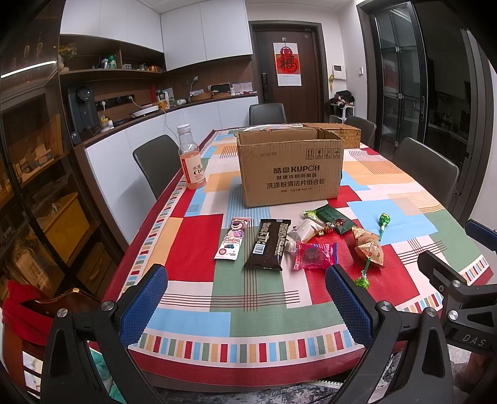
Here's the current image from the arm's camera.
**Question:** Relative to the camera, what is the 3D location of the bottle? Give three values in cm along the axes x right, y down, z forward.
**Answer:** (-15.8, -14.2, 52.1)

**Question:** Estimate the offset from the camera to the black bar in cm, expressed along x right, y down, z forward.
**Answer:** (3.9, 5.7, 32.7)

